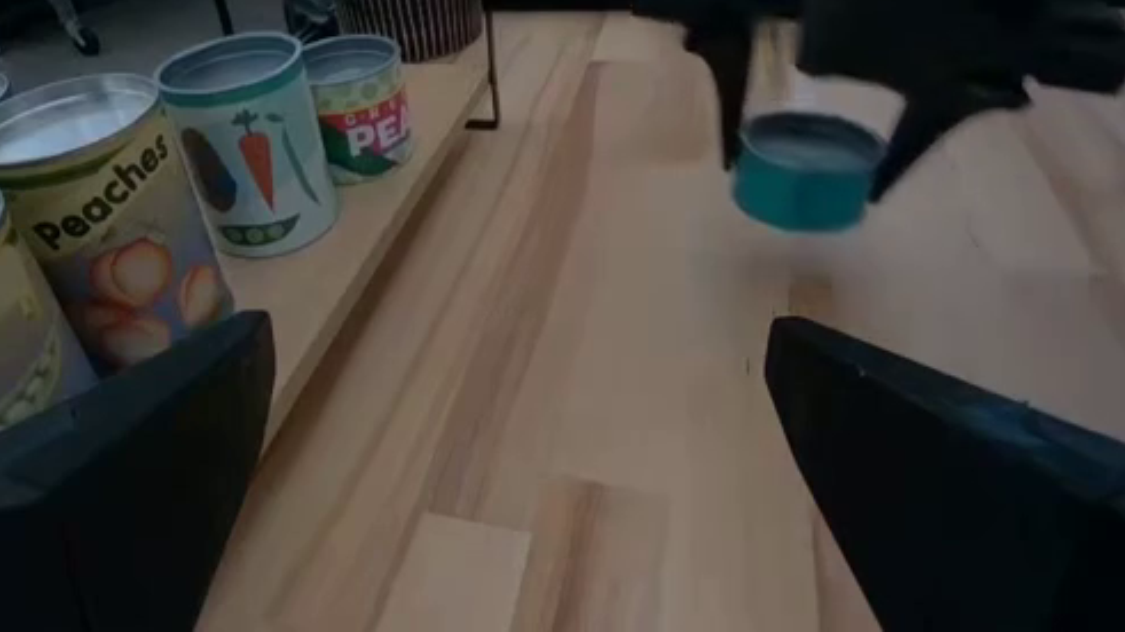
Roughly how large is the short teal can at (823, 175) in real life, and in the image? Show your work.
Physical size ≈ 5.7 cm
Opposite edges: (739, 158), (871, 186)
Size in pixels = √((871 − 739)² + (186 − 158)²) = 135 px
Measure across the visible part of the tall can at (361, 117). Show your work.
Physical size ≈ 7.5 cm
Opposite edges: (348, 37), (372, 177)
Size in pixels = √((372 − 348)² + (177 − 37)²) = 142 px
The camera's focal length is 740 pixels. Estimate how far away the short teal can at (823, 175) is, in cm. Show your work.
Depth = focal length × physical size / size in pixels = 740 × 5.7 / 135 = 31.2 cm
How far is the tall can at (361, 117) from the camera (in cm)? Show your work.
Depth = focal length × physical size / size in pixels = 740 × 7.5 / 142 = 39.1 cm
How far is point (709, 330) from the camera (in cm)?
33.7
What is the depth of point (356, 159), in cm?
38.3
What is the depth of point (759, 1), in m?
0.308
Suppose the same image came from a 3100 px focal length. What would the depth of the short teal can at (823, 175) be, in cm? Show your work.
Depth = focal length × physical size / size in pixels = 3100 × 5.7 / 135 = 130.9 cm
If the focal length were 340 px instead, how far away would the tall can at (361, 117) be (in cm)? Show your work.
Depth = focal length × physical size / size in pixels = 340 × 7.5 / 142 = 18.0 cm
